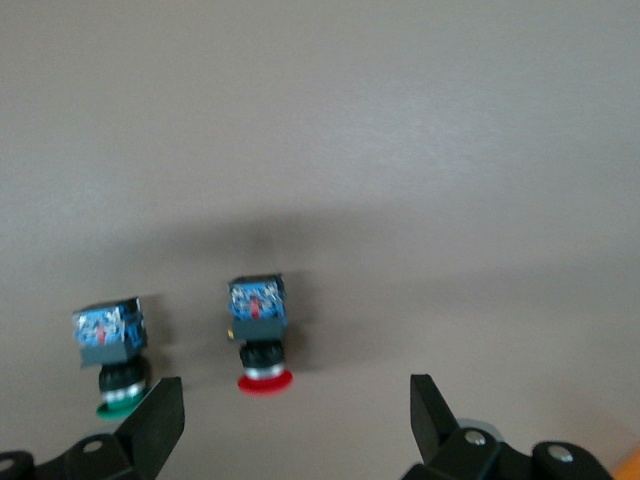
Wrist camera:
From the viewpoint of this photo, point [321, 219] is 0.276 m away.
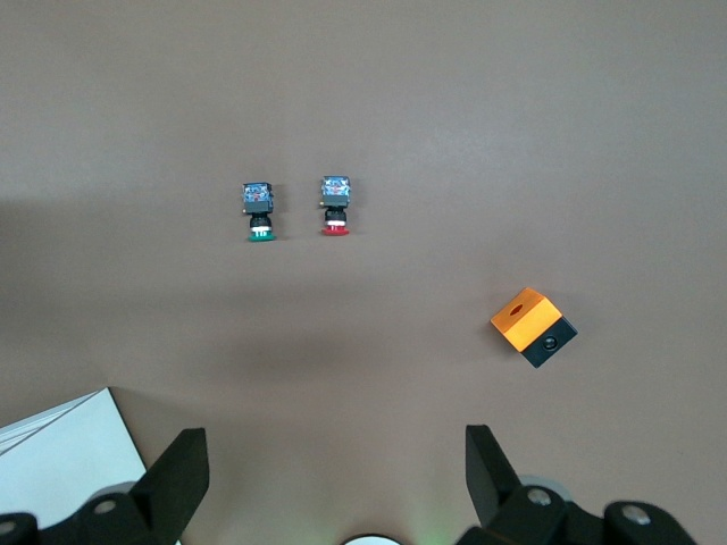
From the viewpoint of this photo, point [612, 36] is 0.572 m away.
